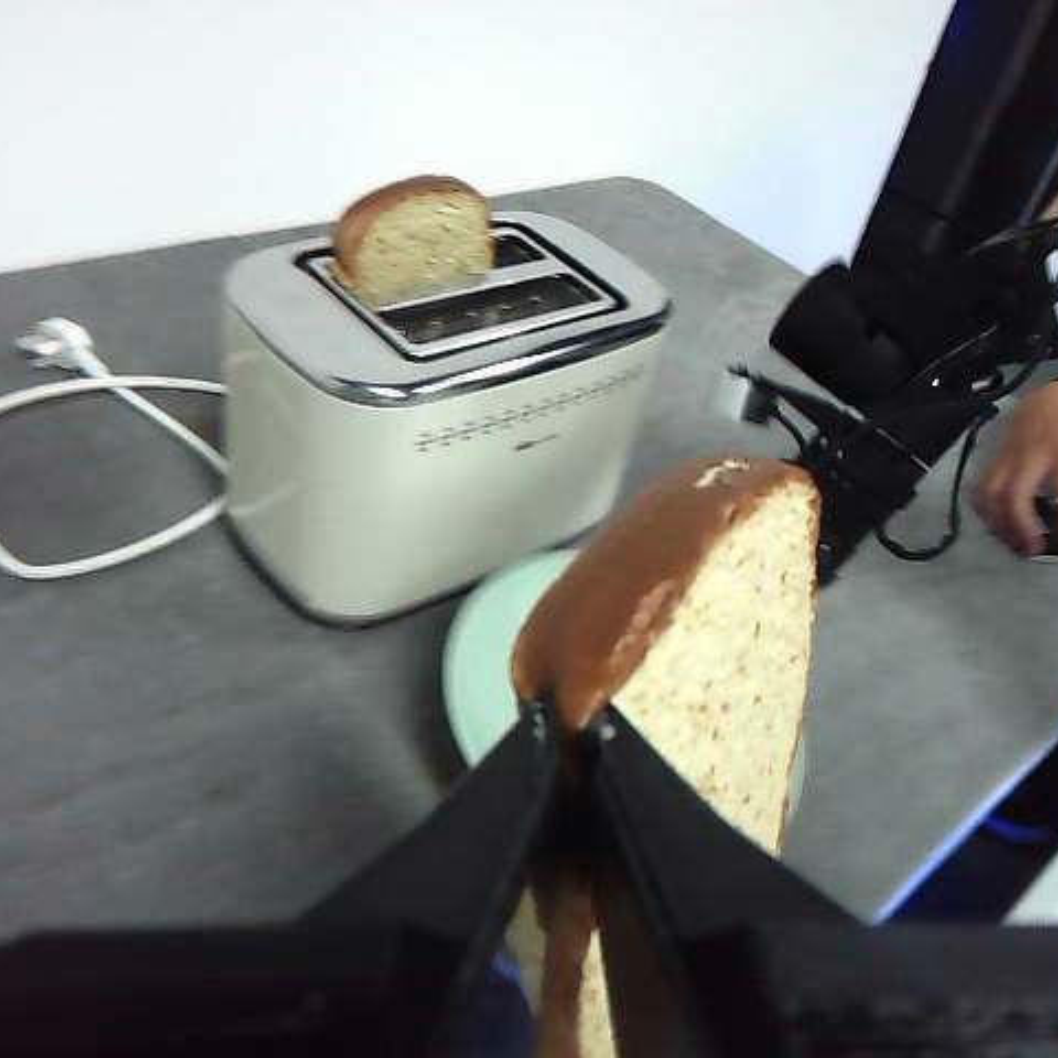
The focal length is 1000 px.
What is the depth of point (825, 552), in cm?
55.3
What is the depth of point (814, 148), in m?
1.530
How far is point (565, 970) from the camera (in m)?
0.115
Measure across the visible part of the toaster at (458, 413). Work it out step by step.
Actual span ≈ 25.0 cm
Edge pixels: (229, 447), (647, 386)
Apparent span = sqrt((647 - 229)^2 + (447 - 386)^2) = 422 px
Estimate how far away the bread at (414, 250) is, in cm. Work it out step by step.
Actual span ≈ 6.1 cm
Edge pixels: (394, 183), (427, 292)
Apparent span = sqrt((427 - 394)^2 + (292 - 183)^2) = 114 px
Distance = focal length * actual span / apparent span = 1000 * 6.1 / 114 = 53.5 cm
